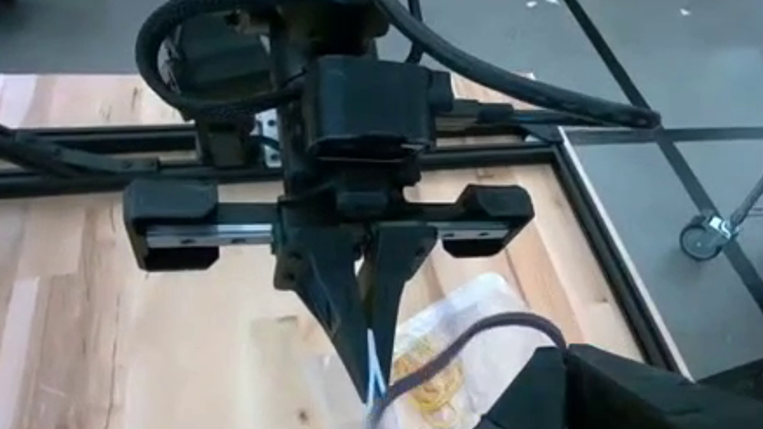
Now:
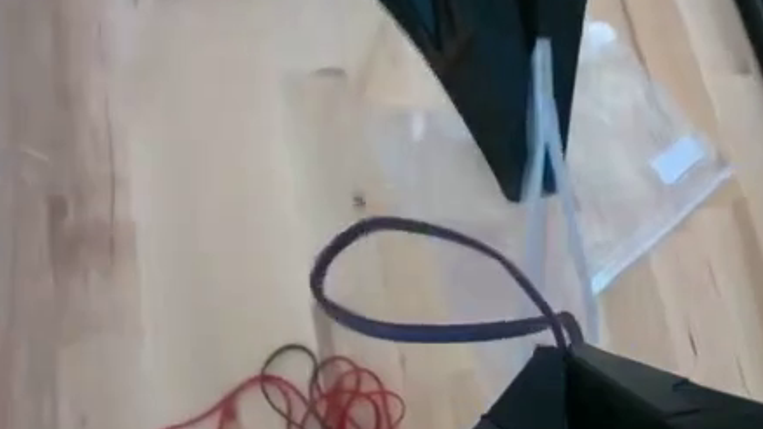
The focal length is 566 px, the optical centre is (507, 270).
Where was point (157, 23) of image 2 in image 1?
[161, 290]
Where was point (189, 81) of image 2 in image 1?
[179, 330]
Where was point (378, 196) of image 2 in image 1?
[318, 410]
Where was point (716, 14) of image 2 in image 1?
[579, 261]
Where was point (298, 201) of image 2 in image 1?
[255, 417]
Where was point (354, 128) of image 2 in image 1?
[303, 359]
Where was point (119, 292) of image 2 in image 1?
out of view
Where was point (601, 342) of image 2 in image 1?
out of view
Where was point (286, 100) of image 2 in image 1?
[252, 341]
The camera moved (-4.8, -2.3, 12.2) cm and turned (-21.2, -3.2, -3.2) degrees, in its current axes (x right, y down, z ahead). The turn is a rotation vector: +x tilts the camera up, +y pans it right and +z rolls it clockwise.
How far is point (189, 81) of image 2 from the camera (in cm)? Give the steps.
Same point in image 1: (179, 330)
Lens distortion: small
Corrected for the turn = (179, 330) rotated by (21.2, 3.2, 3.2) degrees = (213, 100)
Shift in x = 213 − 189 = 24 px
Pixels from centre = 213 − 507 = -294 px
Depth = (focal length × move right − pixels from centre × move ahead) ÷ shift = (566 × (-4.8) − (-294) × 12.2) ÷ 24 = (-2716.8 − (-3586.8)) ÷ 24 = 870 ÷ 24 = 36.2 cm
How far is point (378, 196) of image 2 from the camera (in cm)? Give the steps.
Same point in image 1: (318, 410)
Lens distortion: small
Corrected for the turn = (318, 410) rotated by (21.2, 3.2, 3.2) degrees = (354, 187)
Shift in x = 354 − 378 = -24 px
Pixels from centre = 354 − 507 = -153 px
Depth = (focal length × move right − pixels from centre × move ahead) ÷ shift = (566 × (-4.8) − (-153) × 12.2) ÷ (-24) = (-2716.8 − (-1866.6)) ÷ (-24) = -850.2 ÷ (-24) = 35.4 cm
